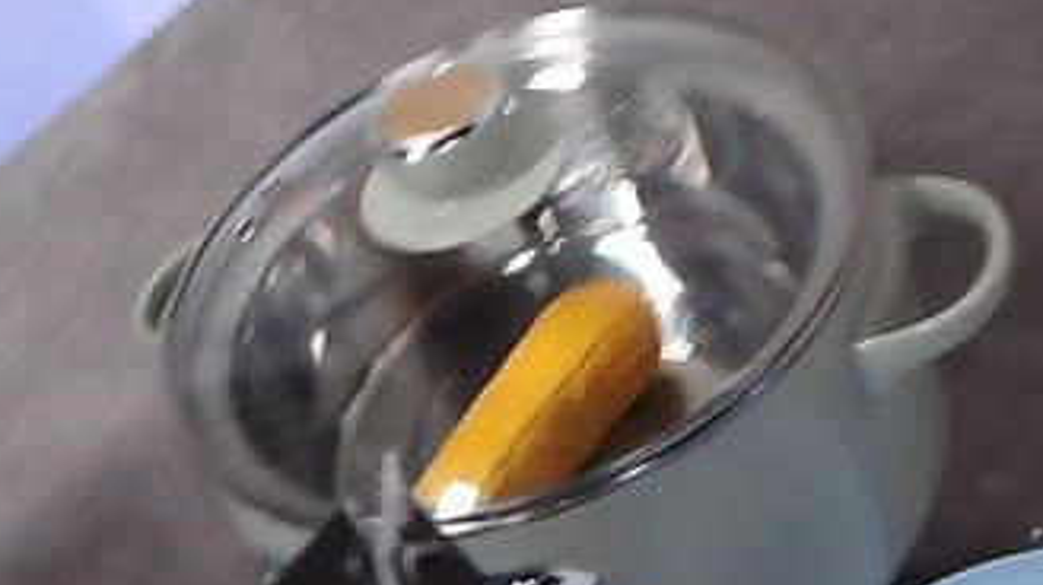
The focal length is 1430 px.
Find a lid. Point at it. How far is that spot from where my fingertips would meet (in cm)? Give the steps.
Where the fingertips would meet: at (380, 538), depth ≈ 13.4 cm
Lid: at (669, 157), depth ≈ 53.0 cm
Ahead = object depth - fingertip depth = 53.0 - 13.4 = 39.6 cm
Right of the fingertips ≈ 10.7 cm
Down from the fingertips ≈ -6.5 cm
Straight-line distance = sqrt(ahead^2 + right^2 + down^2) = sqrt(39.6^2 + 10.7^2 + (-6.5)^2) = 41.5 cm
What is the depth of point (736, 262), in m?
0.528
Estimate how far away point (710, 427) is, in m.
0.385
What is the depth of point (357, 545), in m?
0.118
